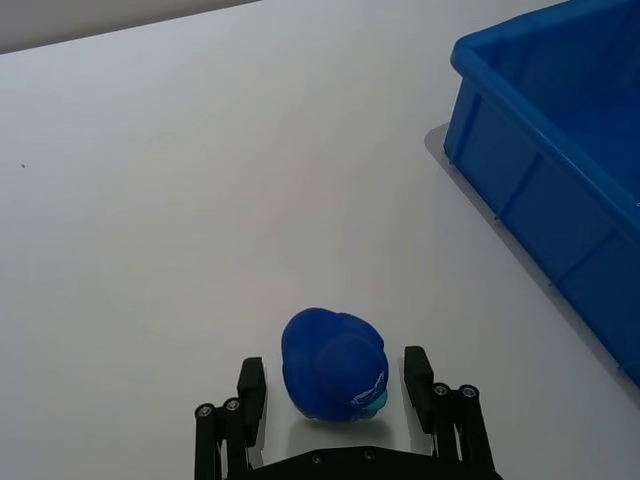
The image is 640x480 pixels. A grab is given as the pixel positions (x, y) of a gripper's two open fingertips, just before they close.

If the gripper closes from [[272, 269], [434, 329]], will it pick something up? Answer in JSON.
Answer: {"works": false, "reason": "misses"}

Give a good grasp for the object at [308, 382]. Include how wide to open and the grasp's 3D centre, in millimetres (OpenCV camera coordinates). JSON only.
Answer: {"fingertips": [[252, 354], [405, 378]], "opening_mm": 64, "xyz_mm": [3, 55, 163]}

